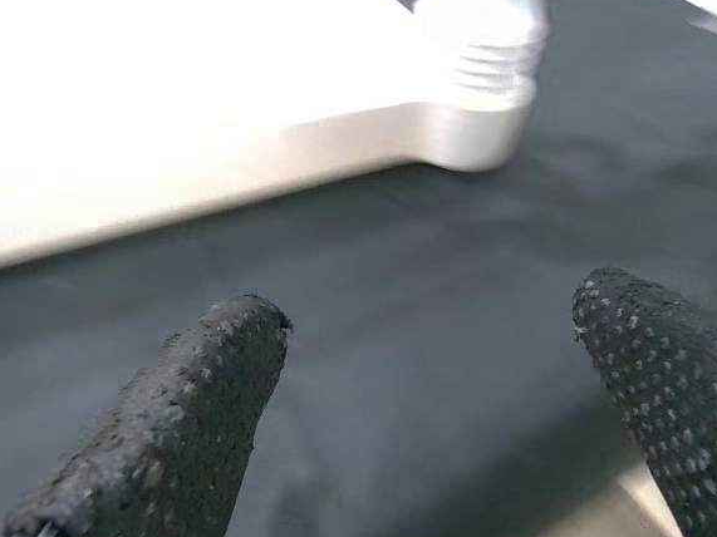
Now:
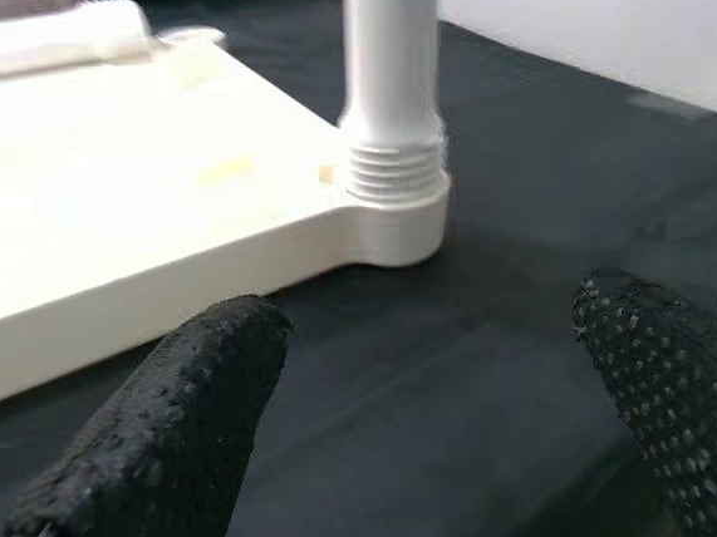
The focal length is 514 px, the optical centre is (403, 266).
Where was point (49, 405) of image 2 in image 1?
[89, 272]
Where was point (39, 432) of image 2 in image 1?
[81, 297]
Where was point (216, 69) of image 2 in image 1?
out of view
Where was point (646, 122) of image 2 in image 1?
[713, 52]
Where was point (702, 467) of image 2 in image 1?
on the gripper
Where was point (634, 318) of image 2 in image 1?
on the gripper
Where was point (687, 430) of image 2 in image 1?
on the gripper
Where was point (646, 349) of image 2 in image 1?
on the gripper
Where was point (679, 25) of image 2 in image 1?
out of view
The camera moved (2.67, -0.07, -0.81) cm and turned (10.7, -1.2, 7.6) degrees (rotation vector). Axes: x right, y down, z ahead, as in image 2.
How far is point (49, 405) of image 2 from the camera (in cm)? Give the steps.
In image 1: (89, 272)
Lens distortion: small
Corrected for the turn = (89, 272) rotated by (-10.7, 1.2, -7.6) degrees = (105, 410)
Parallax in x = 105 - 49 = 56 px
Pixels from centre = 105 - 403 = -298 px
Depth = (focal length · move right - pixels from centre · move ahead) / parallax = (514 · 2.67 - (-298) · (-0.81)) / 56 = (1372.38 - 241.38) / 56 = 1131 / 56 = 20.2 cm
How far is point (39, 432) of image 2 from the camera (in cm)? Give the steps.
In image 1: (81, 297)
Lens distortion: small
Corrected for the turn = (81, 297) rotated by (-10.7, 1.2, -7.6) degrees = (98, 438)
Parallax in x = 98 - 39 = 59 px
Pixels from centre = 98 - 403 = -305 px
Depth = (focal length · move right - pixels from centre · move ahead) / parallax = (514 · 2.67 - (-305) · (-0.81)) / 59 = (1372.38 - 247.05) / 59 = 1125.33 / 59 = 19.1 cm
